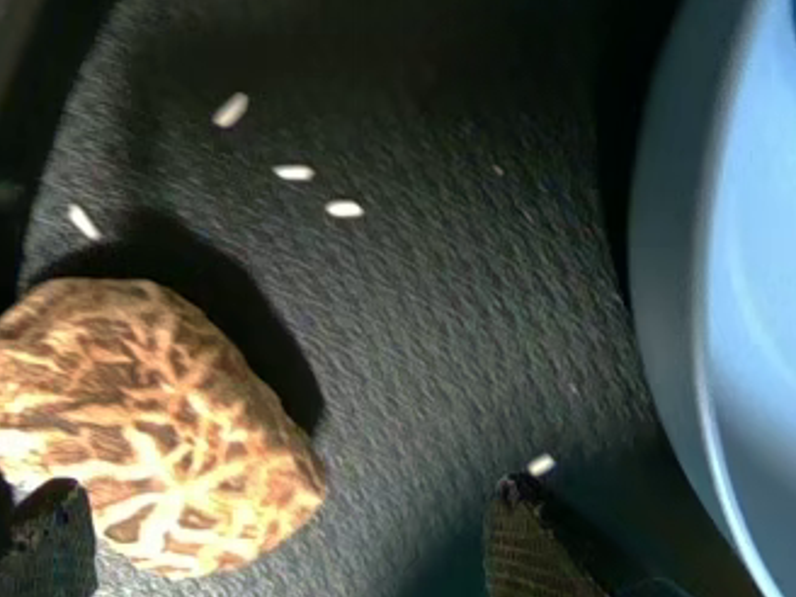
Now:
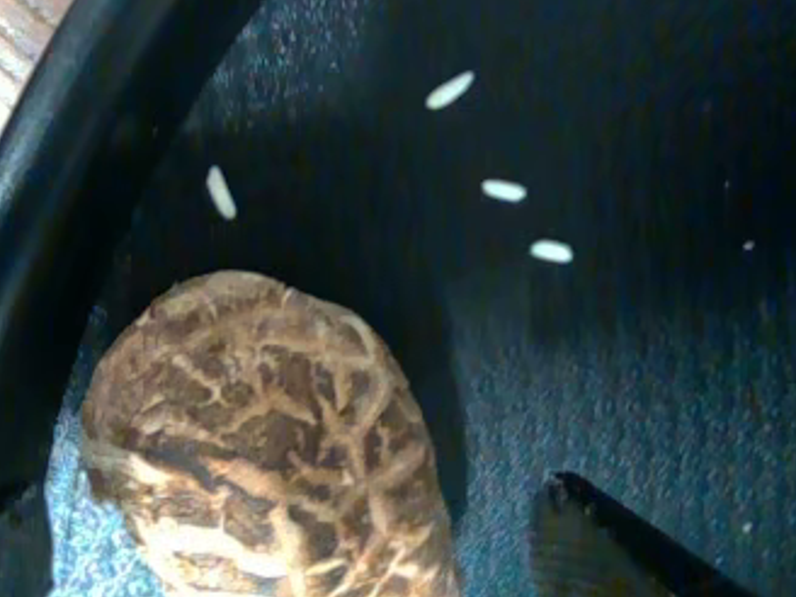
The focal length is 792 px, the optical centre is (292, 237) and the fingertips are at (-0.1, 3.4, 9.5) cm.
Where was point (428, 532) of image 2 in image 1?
[243, 404]
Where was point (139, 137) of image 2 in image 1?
[9, 193]
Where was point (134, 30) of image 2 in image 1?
out of view
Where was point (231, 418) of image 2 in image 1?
[70, 379]
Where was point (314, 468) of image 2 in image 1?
[142, 390]
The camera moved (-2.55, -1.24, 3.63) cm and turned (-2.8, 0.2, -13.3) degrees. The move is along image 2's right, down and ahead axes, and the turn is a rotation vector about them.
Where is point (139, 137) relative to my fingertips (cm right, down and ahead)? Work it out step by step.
Same point in image 1: (9, 193)
Lens distortion: small
With the camera's turn undone = (9, 193) rotated by (2.8, -0.2, 13.3) degrees = (27, 89)
Shift in x = 27 − 139 = -112 px
Pixels from centre = 27 − 292 = -265 px
Depth = (focal length × move right − pixels from centre × move ahead) ÷ shift = (792 × (-2.55) − (-265) × 3.63) ÷ (-112) = (-2019.6 − (-961.95)) ÷ (-112) = -1057.65 ÷ (-112) = 9.4 cm
Right of the camera = (x − centre x) × depth ÷ focal length = (139 − 292) × 9.4 ÷ 792 = -1.8 cm
Down from the camera = (y − centre y) × depth ÷ focal length = (137 − 237) × 9.4 ÷ 792 = -1.2 cm
Offset = (right, down, depth) − fingertips = (-1.8, -1.2, 9.4) − (-0.1, 3.4, 9.5) = (-1.7, -4.6, -0.1) cm
Between the fingers? no
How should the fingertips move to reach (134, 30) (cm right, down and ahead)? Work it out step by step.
Same point in image 1: out of view, so can't triangulate
Estimated depth ≈ 8.2 cm
Right of the camera = (x − centre x) × depth ÷ focal length = (134 − 292) × 8.2 ÷ 792 = -1.6 cm
Down from the camera = (y − centre y) × depth ÷ focal length = (30 − 237) × 8.2 ÷ 792 = -2.1 cm
Offset = (right, down, depth) − fingertips = (-1.6, -2.1, 8.2) − (-0.1, 3.4, 9.5) = (-1.5, -5.5, -1.3) cm
Between the fingers? no
